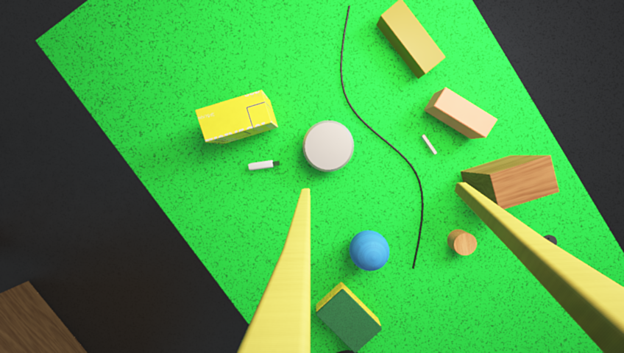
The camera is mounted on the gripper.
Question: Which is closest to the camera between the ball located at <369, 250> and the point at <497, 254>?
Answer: The ball located at <369, 250>.

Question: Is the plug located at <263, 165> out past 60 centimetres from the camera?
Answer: no

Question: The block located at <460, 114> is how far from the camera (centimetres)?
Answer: 40.2 centimetres or so.

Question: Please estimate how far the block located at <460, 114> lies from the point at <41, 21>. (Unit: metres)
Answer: Estimated: 1.632 metres.

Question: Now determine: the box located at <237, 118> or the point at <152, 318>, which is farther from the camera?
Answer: I think the point at <152, 318>.

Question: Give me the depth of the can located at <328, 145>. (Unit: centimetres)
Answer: I'd say 41.0 centimetres.

